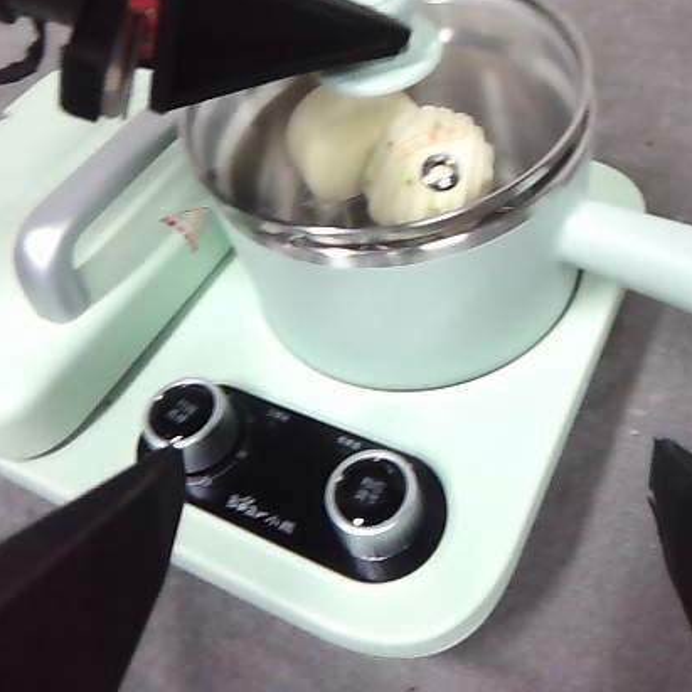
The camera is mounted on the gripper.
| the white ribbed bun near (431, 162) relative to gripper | 1 cm to the right / 1 cm up / 20 cm forward |
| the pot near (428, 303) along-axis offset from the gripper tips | 15 cm |
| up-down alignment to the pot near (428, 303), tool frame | 3 cm down |
